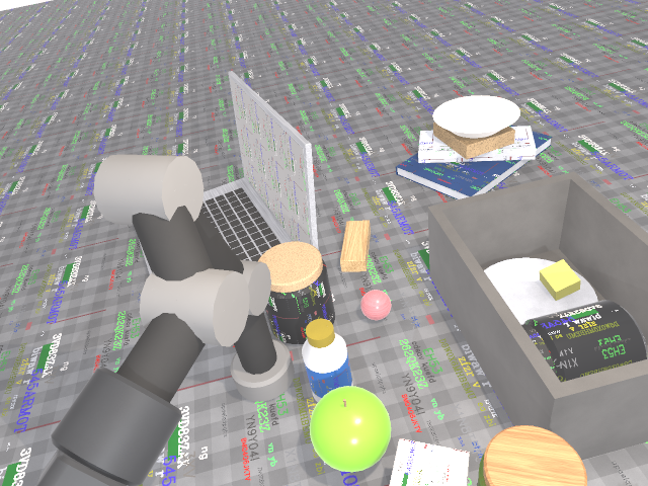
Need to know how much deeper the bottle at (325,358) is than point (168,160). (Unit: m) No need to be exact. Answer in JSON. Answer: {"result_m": 0.17}
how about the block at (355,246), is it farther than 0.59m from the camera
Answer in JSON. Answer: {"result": true}
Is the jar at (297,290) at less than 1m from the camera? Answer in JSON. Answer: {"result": true}
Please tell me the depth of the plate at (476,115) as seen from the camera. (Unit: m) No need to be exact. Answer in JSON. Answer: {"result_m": 0.95}
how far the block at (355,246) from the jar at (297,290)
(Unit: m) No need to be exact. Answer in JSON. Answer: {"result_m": 0.19}
